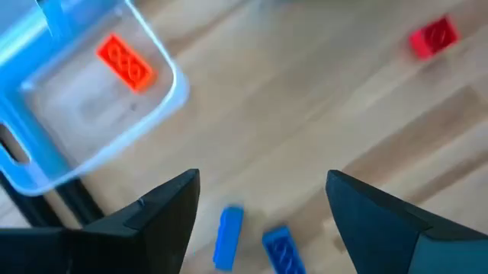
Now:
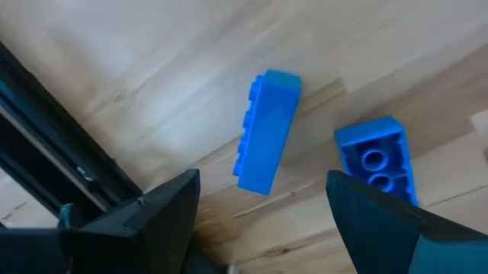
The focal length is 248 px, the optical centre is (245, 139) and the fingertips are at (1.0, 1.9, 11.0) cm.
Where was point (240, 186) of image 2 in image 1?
[217, 266]
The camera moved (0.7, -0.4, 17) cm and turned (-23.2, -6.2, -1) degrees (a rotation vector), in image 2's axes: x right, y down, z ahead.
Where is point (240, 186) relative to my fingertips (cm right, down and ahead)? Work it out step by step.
Match in image 1: (217, 266)
Lens distortion: small, but the shift is too small to rely on once the turn is undone
Estimated depth ≈ 13.7 cm
Right of the camera = (x − centre x) × depth ÷ focal length = (240 − 245) × 13.7 ÷ 248 = -0.3 cm
Down from the camera = (y − centre y) × depth ÷ focal length = (186 − 139) × 13.7 ÷ 248 = 2.6 cm
Offset = (right, down, depth) − fingertips = (-0.3, 2.6, 13.7) − (1.0, 1.9, 11.0) = (-1.3, 0.7, 2.7) cm
Would closing now pinch that exact spot? no
